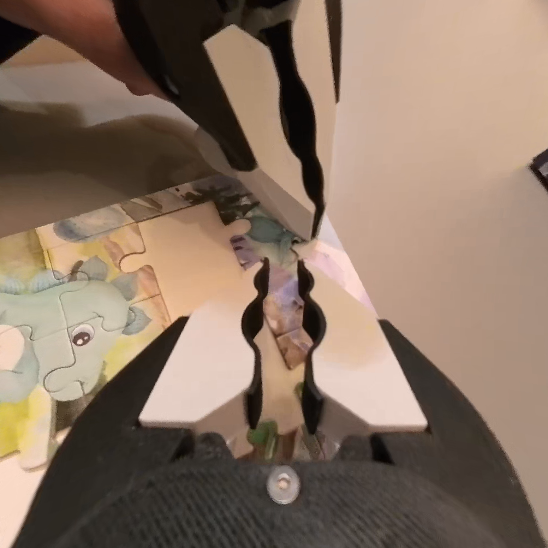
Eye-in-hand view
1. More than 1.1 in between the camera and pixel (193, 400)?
yes
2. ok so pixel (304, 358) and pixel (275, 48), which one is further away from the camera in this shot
pixel (304, 358)
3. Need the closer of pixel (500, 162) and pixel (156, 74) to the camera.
pixel (156, 74)
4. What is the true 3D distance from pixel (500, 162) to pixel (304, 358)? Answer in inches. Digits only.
7.9
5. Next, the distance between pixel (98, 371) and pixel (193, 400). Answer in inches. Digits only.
4.1
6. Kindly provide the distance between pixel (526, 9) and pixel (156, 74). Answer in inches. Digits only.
14.0
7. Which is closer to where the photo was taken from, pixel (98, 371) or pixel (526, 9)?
pixel (98, 371)
